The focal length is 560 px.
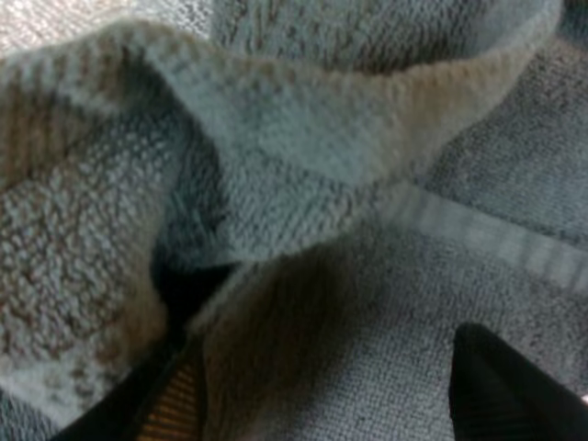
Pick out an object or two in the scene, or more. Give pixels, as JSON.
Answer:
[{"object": "towel", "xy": [303, 138]}]

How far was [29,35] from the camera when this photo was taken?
5.65 inches

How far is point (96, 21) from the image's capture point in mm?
145
